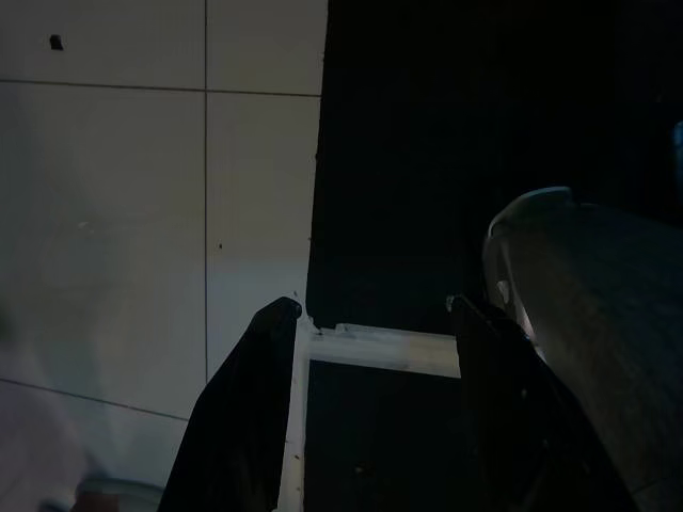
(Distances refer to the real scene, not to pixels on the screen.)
<question>dist pixel (342, 44) to pixel (242, 96)?</question>
<answer>The distance is about 0.174m.</answer>
<question>Order pixel (522, 340) and pixel (242, 96) by distance to the camera: which is closest?</question>
<answer>Pixel (522, 340) is closer.</answer>
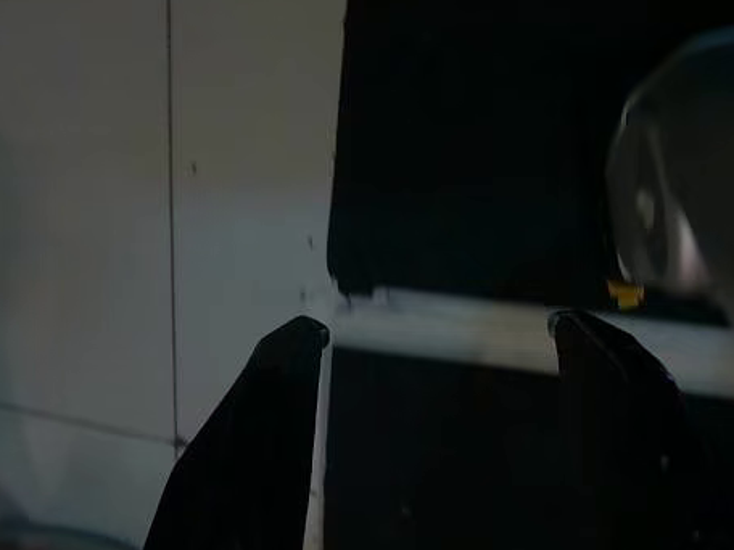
<question>dist pixel (527, 364) to pixel (144, 431)?</question>
<answer>The distance is about 0.498m.</answer>
<question>Order pixel (617, 370) and pixel (203, 279) by distance to the camera: which is closest?</question>
<answer>Pixel (617, 370) is closer.</answer>
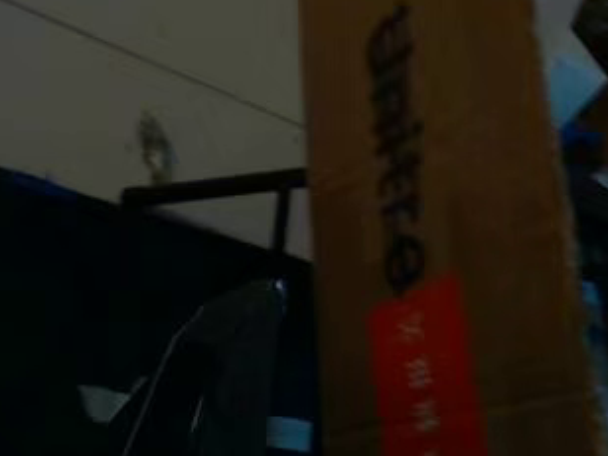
<question>dist pixel (393, 330) to pixel (541, 380)?</question>
<answer>The distance is about 0.096m.</answer>
<question>Order pixel (512, 123) and pixel (320, 202) by distance to the camera: which is closest?</question>
<answer>Pixel (512, 123) is closer.</answer>
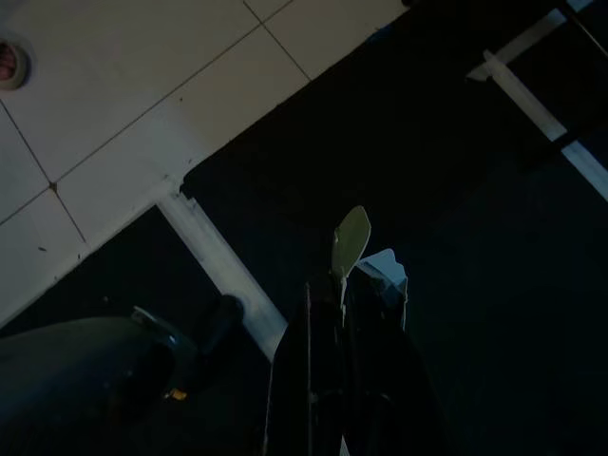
<question>dist pixel (180, 46) to pixel (458, 243)?</question>
<answer>The distance is about 0.760m.</answer>
<question>Order pixel (177, 358) and pixel (168, 89) by distance to the camera: which is closest?</question>
<answer>Pixel (177, 358) is closer.</answer>
